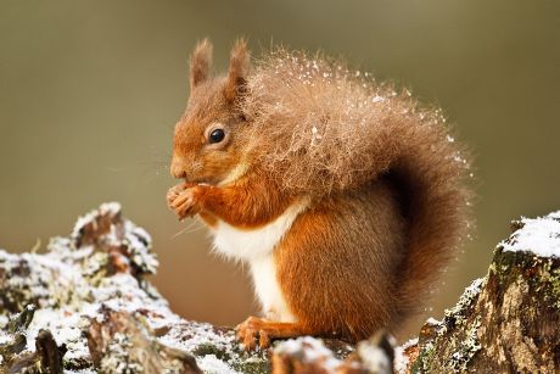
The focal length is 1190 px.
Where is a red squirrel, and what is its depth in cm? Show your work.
Pixel: (320, 191)
Edges: (191, 62), (425, 296)
Size in the image = √((425 − 191)² + (296 − 62)²) = 331 px
Real size ≈ 18.0 cm
Distance = focal length × real size ÷ size in the image = 1190 × 18.0 ÷ 331 = 64.7 cm
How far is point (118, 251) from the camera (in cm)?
77.7
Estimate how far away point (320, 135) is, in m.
0.629
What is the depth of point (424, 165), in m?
0.655
